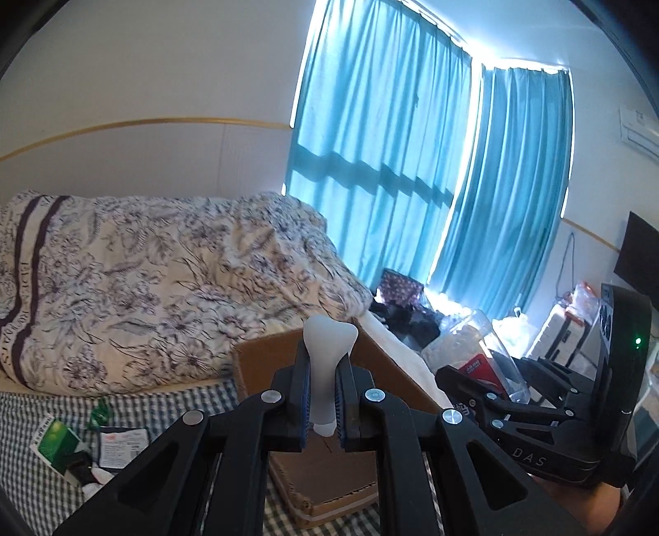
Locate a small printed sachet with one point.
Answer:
[124, 443]

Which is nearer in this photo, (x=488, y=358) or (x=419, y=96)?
(x=488, y=358)

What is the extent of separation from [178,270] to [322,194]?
1042mm

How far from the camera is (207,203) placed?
72.4 centimetres

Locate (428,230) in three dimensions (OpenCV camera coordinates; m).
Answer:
(0.903, -0.435, 1.948)

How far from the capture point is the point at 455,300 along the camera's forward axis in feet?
6.963

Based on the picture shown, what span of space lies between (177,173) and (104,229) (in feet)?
1.684

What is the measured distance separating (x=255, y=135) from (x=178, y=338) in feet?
3.225

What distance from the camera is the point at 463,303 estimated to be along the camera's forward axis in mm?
2046

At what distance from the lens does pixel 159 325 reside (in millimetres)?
446

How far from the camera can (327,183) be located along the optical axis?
1.393 metres

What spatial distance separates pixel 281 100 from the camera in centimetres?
98.1

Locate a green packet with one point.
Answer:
(58,441)

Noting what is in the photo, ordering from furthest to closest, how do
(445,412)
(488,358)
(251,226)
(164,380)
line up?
(251,226) → (164,380) → (488,358) → (445,412)

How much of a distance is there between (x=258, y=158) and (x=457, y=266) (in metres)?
1.871

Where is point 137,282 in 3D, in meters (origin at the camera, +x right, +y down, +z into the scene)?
(-0.449, -0.002, 0.513)

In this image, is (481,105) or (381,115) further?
(481,105)

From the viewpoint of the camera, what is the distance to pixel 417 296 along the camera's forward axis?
196.9 cm

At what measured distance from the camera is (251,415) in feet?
0.221

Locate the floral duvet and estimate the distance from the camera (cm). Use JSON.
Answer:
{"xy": [165, 289], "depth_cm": 53.5}

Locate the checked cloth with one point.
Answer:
(25, 466)
